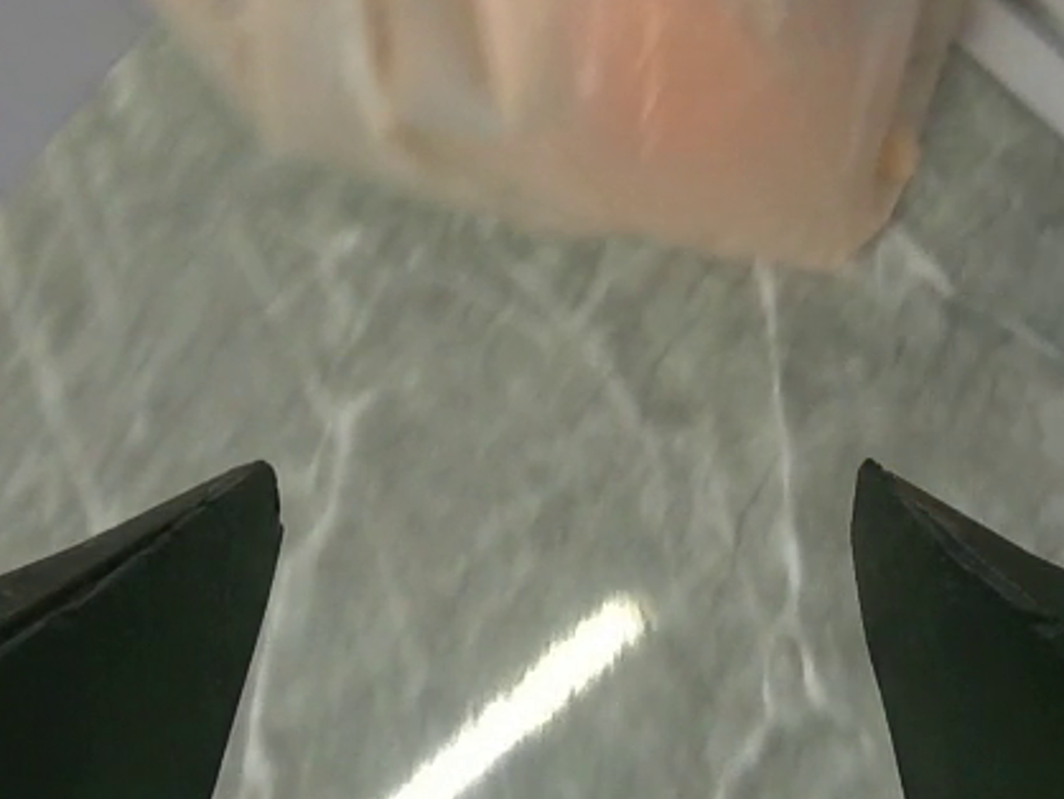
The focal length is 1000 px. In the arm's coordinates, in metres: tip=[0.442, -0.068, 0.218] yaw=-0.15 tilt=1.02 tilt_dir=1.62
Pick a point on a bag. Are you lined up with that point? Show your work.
Bag: at (652, 1)
Going straight down, the gripper lands at: (769, 493)
Error right in the picture ≈ -0.008 m
Error up in the picture ≈ 0.120 m
Picture right, in the arm's axes = (cos(yaw), sin(yaw)) = (cos(-0.15), sin(-0.15)) = (0.989, -0.149)
Picture up, in the arm's axes = (-sin(yaw), cos(yaw)) = (0.149, 0.989)
Move = error right × picture right + error up × picture up = -0.008 × (0.989, -0.149) + 0.120 × (0.149, 0.989) = (0.010, 0.120) m
New position = tip + move = (0.442, -0.068) + (0.010, 0.120) = (0.452, 0.052) m
Distance to move = √(0.010² + 0.120²) = 0.120 m
Lined up (within 0.02 m)? 0.120 ≥ 0.02, so no
